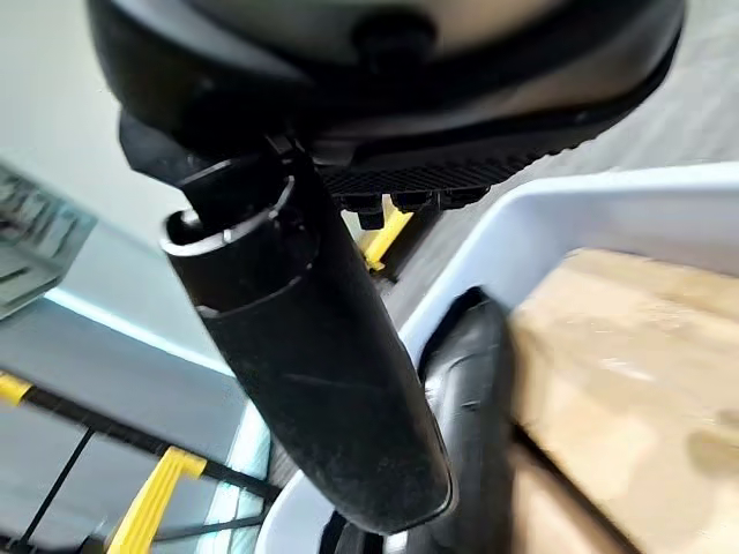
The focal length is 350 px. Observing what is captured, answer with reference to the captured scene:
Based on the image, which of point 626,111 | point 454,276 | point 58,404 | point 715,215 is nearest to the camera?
point 626,111

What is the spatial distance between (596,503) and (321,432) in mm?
301

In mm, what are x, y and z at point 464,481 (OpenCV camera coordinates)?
(84, 165, 300)

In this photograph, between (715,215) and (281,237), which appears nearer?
(281,237)

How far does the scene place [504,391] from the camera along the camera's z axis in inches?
13.58

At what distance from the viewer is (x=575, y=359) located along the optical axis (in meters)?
0.332

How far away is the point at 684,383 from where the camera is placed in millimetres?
262

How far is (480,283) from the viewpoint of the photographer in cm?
41.1

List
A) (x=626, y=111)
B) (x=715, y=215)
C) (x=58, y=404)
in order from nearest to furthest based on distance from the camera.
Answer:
(x=626, y=111)
(x=715, y=215)
(x=58, y=404)

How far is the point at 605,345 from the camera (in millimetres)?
318

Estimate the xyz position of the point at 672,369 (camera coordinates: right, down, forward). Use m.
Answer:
(0.239, 0.063, 0.272)

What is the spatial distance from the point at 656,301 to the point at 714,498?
152 mm

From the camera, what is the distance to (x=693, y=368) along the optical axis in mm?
262

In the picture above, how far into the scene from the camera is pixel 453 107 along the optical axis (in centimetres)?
5.1

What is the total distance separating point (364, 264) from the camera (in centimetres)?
6.7

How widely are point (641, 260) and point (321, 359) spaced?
14.57 inches

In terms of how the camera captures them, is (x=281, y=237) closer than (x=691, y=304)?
Yes

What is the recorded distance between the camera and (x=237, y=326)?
0.058m

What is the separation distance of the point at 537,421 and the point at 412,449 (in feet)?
1.017

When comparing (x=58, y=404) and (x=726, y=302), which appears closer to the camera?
(x=726, y=302)

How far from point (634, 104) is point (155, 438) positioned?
101.2 centimetres

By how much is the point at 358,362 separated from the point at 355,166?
35 millimetres

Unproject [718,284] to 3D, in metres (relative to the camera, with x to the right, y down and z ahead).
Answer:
(0.269, -0.004, 0.263)
